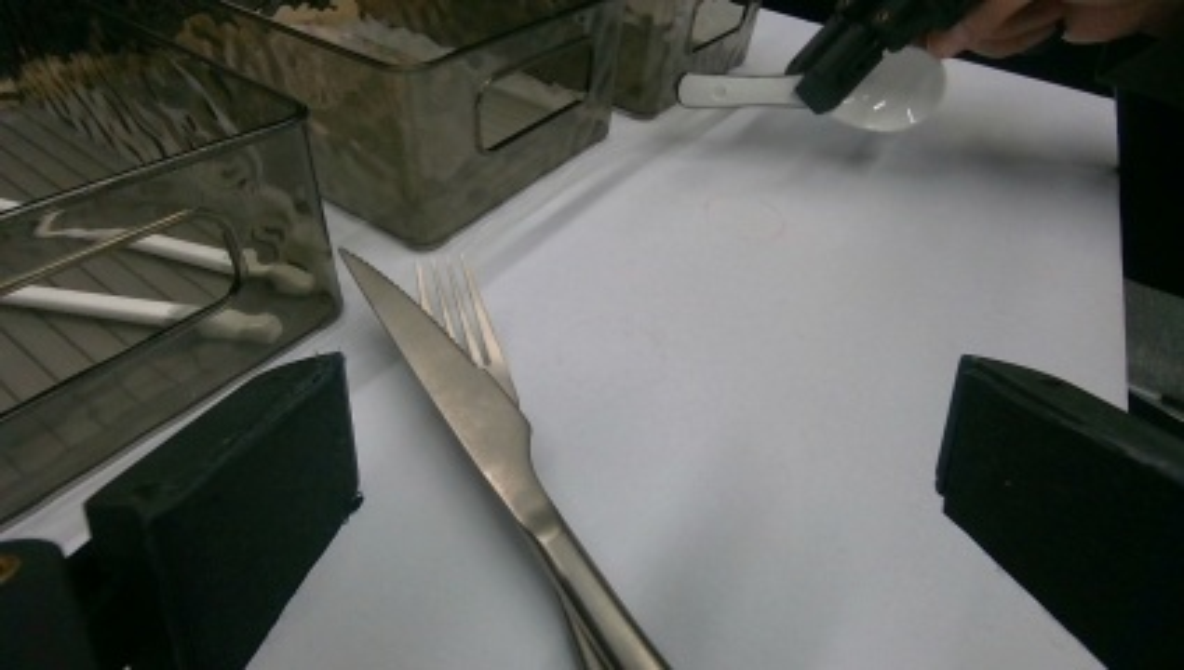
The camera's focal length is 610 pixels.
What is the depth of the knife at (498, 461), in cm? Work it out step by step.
Real size ≈ 1.7 cm
Endpoints: (480, 473), (529, 441)
Apparent size = √((529 − 480)² + (473 − 441)²) = 59 px
Distance from the camera = focal length × real size ÷ apparent size = 610 × 1.7 ÷ 59 = 17.6 cm
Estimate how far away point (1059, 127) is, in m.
0.415
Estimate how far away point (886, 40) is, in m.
0.283
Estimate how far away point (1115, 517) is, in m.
0.066
